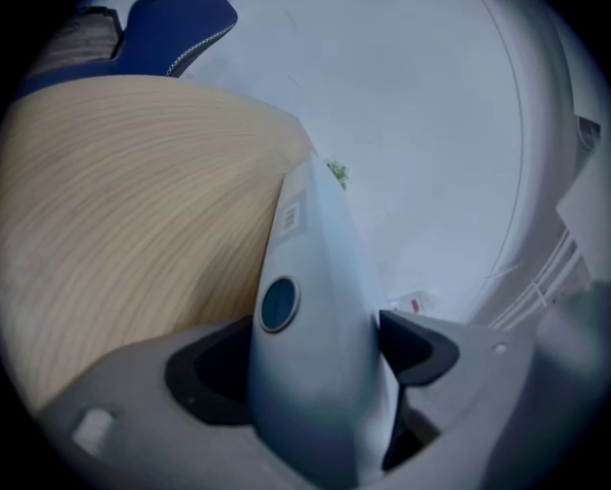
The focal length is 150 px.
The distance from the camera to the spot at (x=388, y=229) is 84.5 centimetres.
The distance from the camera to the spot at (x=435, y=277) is 111.5 centimetres.
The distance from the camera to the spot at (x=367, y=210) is 78.1 centimetres.
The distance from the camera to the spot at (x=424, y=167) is 56.8 centimetres.
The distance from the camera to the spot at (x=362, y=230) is 87.5 centimetres.
